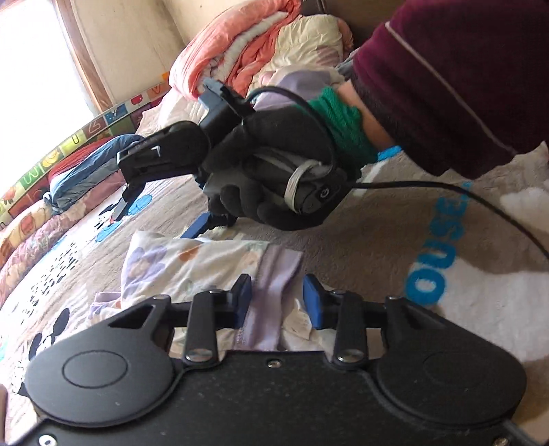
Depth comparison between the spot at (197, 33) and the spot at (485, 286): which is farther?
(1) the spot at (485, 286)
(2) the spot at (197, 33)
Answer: (2) the spot at (197, 33)
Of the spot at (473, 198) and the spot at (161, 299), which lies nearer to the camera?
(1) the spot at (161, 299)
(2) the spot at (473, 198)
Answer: (1) the spot at (161, 299)
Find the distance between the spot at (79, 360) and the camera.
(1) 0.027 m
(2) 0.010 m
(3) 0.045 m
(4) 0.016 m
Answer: (3) 0.045 m
